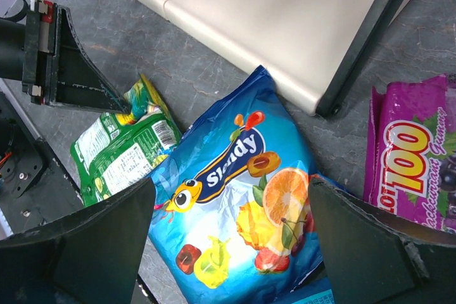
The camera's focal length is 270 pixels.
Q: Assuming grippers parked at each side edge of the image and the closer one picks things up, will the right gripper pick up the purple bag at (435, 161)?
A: yes
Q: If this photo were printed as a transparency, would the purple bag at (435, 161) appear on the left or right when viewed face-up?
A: right
